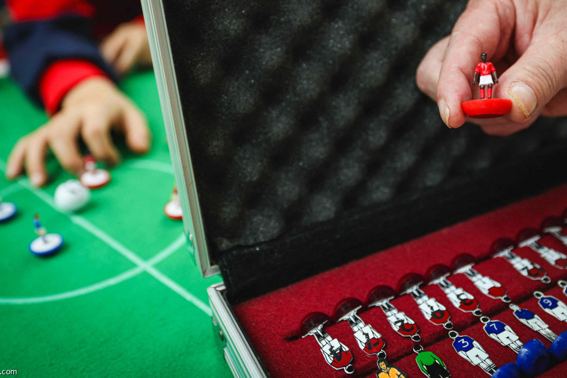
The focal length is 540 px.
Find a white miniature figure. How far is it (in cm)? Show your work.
Pixel: (484, 284)
Endpoints: (461, 268), (510, 300)
Apparent size = √((510 - 461)² + (300 - 268)²) = 59 px
True size ≈ 3.3 cm
Depth = focal length · true size / apparent size = 540 · 3.3 / 59 = 30.2 cm
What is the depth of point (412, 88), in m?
0.33
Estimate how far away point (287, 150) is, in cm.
31.0
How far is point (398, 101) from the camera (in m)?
0.33
